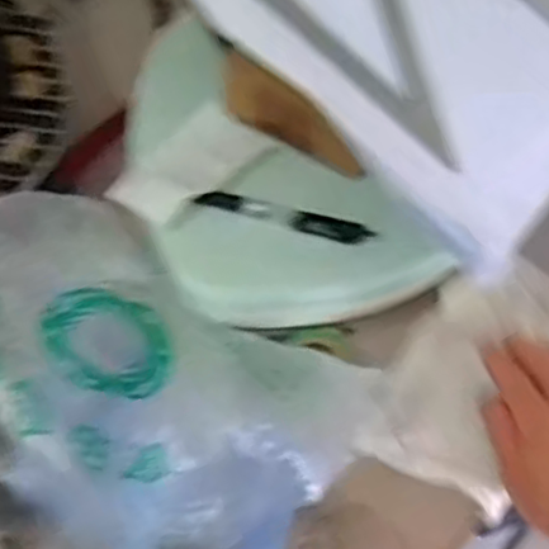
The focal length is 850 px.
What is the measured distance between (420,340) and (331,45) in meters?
0.224

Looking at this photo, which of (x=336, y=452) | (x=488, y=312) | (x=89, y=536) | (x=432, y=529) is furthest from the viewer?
(x=488, y=312)

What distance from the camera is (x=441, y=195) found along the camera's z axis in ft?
1.733

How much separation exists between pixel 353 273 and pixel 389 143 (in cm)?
9.9

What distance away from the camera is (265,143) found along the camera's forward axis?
1.997 ft

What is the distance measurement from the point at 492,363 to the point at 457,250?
14.1 centimetres

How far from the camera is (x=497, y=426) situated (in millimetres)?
611

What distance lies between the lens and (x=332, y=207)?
583 mm

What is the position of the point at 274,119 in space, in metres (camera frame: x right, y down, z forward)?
(0.000, -0.109, 0.614)

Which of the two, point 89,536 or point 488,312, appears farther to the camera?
point 488,312

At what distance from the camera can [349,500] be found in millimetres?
596

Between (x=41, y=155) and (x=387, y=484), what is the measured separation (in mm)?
338

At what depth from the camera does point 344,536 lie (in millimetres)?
591

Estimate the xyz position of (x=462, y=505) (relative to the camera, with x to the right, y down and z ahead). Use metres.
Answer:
(0.133, 0.163, 0.589)

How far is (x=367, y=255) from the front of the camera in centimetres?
58.2

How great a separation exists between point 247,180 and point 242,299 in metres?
0.084

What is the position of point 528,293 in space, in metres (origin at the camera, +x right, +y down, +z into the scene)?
(0.200, 0.015, 0.671)

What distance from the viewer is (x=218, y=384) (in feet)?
1.718

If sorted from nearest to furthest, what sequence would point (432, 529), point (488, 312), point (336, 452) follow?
point (336, 452) < point (432, 529) < point (488, 312)

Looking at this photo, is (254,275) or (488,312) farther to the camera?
(488,312)

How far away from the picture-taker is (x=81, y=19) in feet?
2.556

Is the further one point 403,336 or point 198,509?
point 403,336

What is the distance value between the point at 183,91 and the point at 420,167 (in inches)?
7.56
